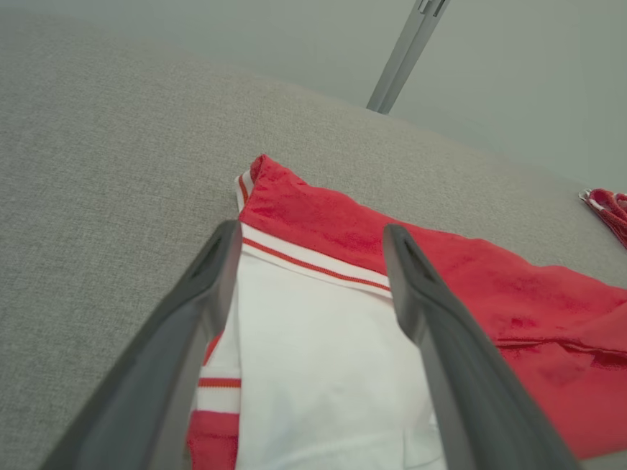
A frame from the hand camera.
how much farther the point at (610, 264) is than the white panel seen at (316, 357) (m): 0.20
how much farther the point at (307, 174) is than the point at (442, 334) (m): 0.21
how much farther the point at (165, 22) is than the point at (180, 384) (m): 0.55
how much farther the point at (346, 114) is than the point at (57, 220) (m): 0.23
